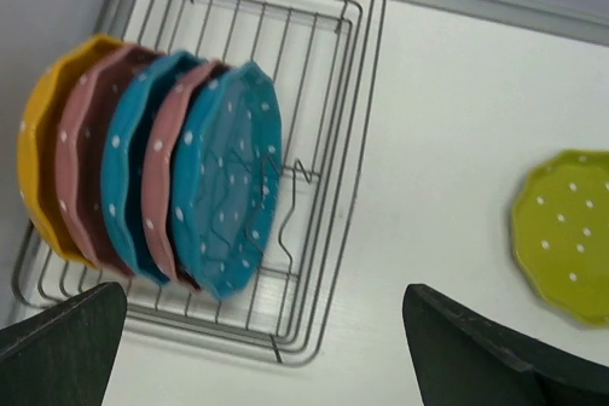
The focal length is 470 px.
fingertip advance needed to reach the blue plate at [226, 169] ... 208 mm
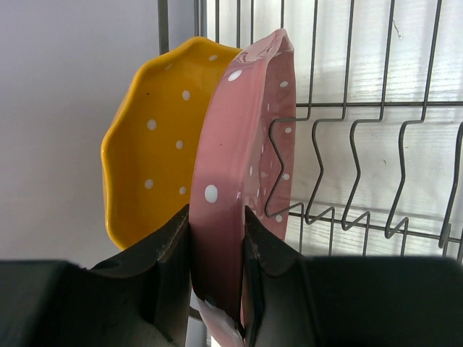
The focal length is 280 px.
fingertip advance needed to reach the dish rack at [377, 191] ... 79 mm
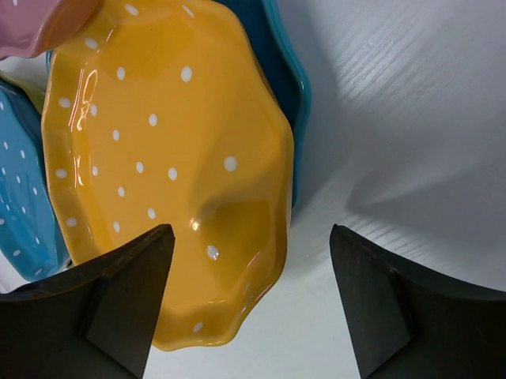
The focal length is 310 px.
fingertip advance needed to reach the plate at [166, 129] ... 51 mm
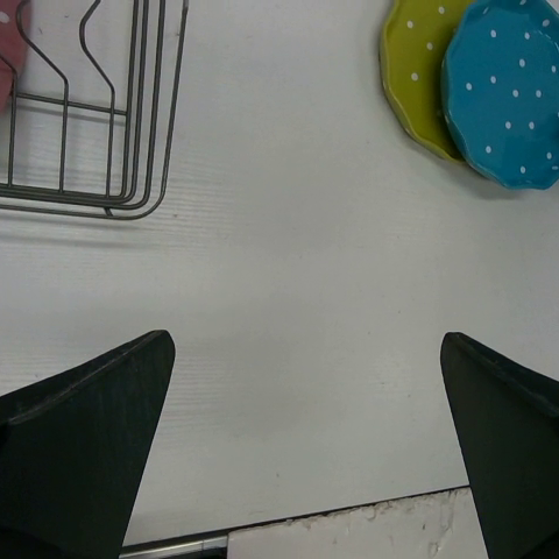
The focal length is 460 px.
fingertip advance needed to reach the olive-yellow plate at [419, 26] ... 395 mm
